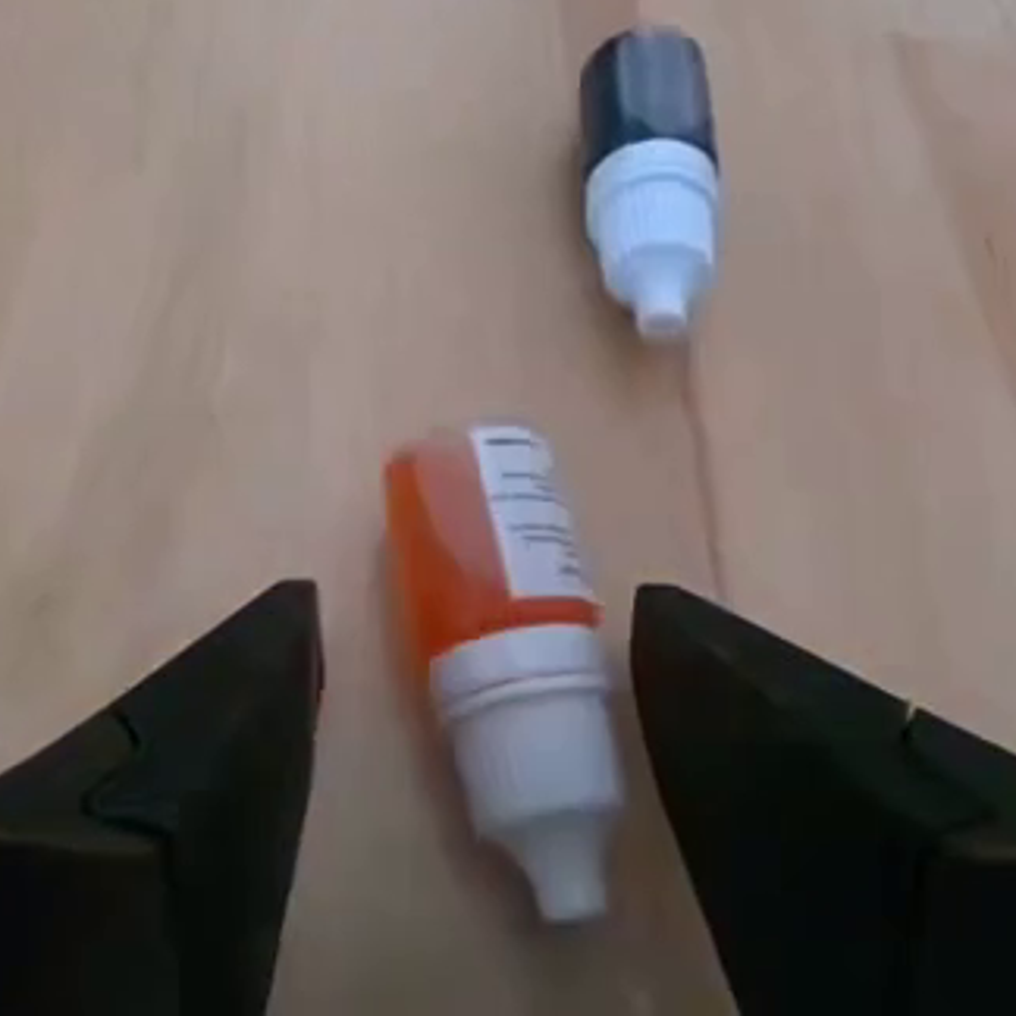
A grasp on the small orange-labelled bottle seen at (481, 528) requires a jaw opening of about 17 millimetres.
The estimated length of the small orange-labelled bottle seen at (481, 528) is 48 millimetres.
